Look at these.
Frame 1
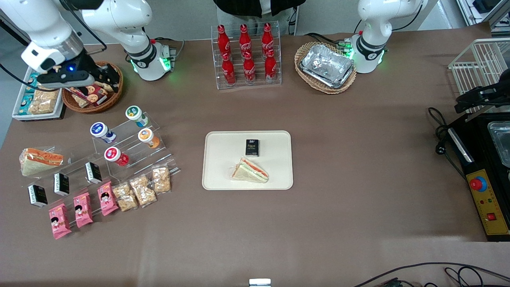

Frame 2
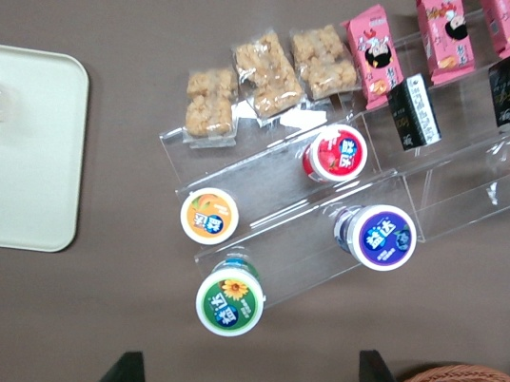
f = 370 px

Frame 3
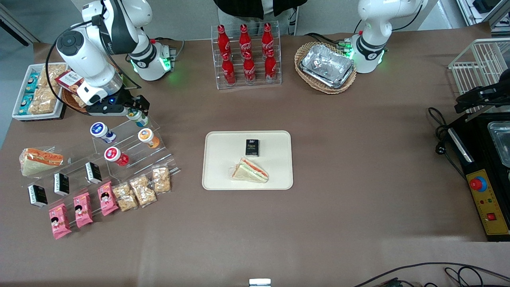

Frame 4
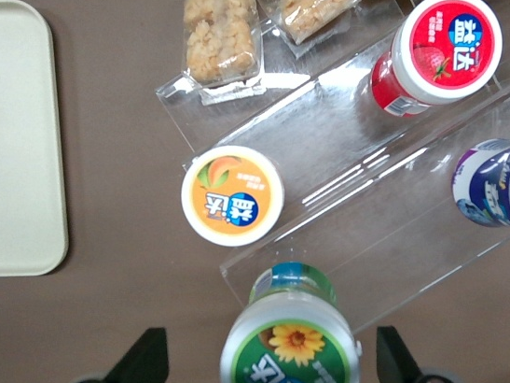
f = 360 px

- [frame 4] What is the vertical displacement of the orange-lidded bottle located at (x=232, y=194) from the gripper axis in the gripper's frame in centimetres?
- Up: 5.5 cm.
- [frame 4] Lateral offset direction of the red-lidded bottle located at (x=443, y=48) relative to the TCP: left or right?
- Right.
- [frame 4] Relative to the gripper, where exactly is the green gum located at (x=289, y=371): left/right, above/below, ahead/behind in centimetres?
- Right: 0.7 cm, then down: 0.7 cm, then back: 2.0 cm.
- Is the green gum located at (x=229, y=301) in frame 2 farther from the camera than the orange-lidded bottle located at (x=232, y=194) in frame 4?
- Yes.
